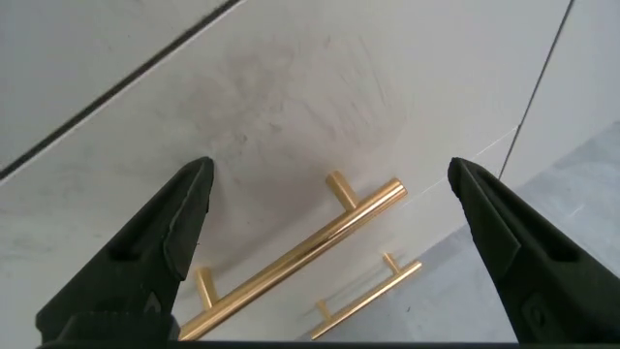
the depth at the spot at column 610, row 213? In mm, please.
Answer:
About 511 mm
Quick one: depth of the spot at column 209, row 101? In mm, please.
Answer:
About 107 mm
Between the spot at column 41, row 265 and the spot at column 585, row 200, which is nearer the lens?
Answer:
The spot at column 41, row 265
Which of these is closer to the viewer: the spot at column 604, row 166 or the spot at column 30, row 206?
Answer:
The spot at column 30, row 206
The spot at column 30, row 206 and the spot at column 594, row 177: distance? In mm, please.
Answer:
About 732 mm
